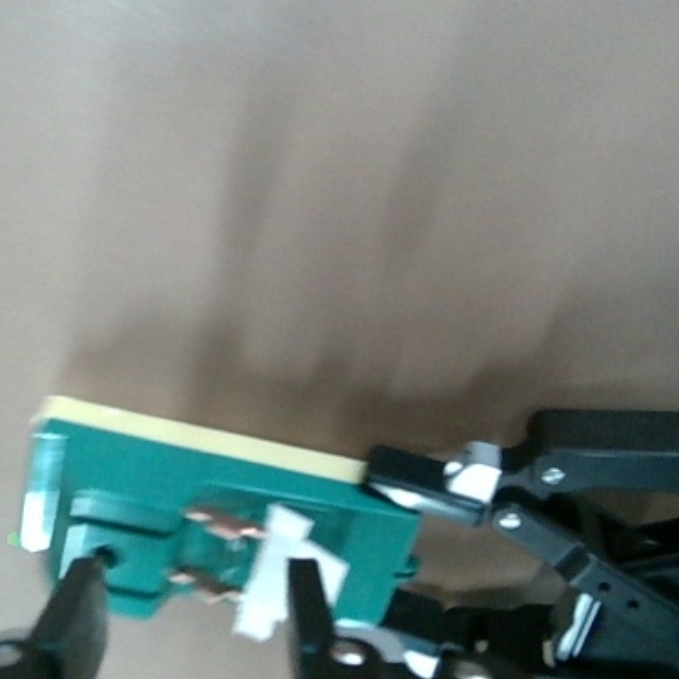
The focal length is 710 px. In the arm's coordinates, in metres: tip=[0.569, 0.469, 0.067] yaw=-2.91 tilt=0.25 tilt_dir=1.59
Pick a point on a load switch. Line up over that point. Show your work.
Load switch: pixel (199, 519)
Where the gripper would land: (206, 513)
Gap right in the image ~ -0.002 m
Gap up in the image ~ -0.001 m
Image right, in the arm's axes = (cos(yaw), sin(yaw)) = (cos(-2.91), sin(-2.91)) = (-0.973, -0.230)
Image up, in the arm's axes = (-sin(yaw), cos(yaw)) = (0.230, -0.973)
Move = gap right * image right + gap up * image up = -0.002 * (-0.973, -0.230) + (-0.001) * (0.230, -0.973) = (0.002, 0.001) m
Target = tip + move = (0.569, 0.469) + (0.002, 0.001) = (0.571, 0.470) m
Distance to move = sqrt(0.002**2 + 0.001**2) = 0.002 m
Lined up before the move (within 0.02 m)? 0.002 < 0.02, so yes
